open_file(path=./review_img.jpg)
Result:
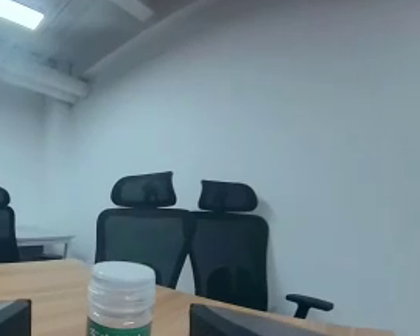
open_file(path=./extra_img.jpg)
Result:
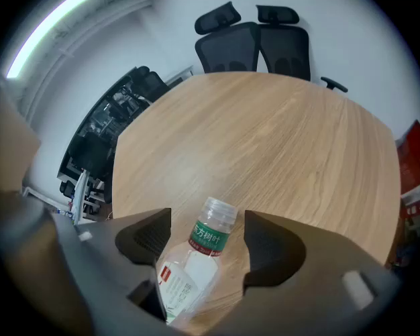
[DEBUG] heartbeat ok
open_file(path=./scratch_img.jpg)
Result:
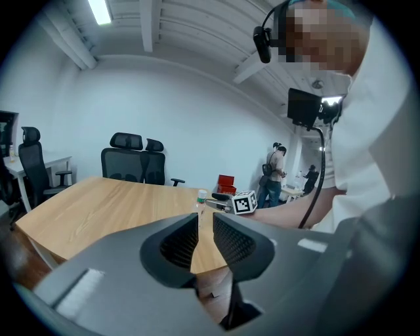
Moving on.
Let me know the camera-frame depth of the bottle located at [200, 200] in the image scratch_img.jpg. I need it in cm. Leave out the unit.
38.9
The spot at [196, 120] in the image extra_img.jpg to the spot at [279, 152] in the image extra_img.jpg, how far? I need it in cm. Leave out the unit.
18.3
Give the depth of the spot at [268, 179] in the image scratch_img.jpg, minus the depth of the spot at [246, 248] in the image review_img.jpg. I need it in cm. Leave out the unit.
71.6
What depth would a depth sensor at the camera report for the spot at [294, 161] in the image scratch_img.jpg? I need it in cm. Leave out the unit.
228.3
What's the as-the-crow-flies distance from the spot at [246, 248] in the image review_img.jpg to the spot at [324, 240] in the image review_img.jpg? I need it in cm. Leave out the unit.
33.4
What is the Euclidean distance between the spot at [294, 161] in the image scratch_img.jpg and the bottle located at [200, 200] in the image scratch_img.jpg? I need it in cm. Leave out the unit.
310.0
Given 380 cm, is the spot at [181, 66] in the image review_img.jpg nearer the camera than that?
Yes
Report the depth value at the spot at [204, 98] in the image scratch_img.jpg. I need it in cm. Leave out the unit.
132.5
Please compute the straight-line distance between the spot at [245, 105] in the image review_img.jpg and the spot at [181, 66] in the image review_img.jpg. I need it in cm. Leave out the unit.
55.0
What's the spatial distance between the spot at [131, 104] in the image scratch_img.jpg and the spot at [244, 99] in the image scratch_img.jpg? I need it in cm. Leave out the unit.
182.1
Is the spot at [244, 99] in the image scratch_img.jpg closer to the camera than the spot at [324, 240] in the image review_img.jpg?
No
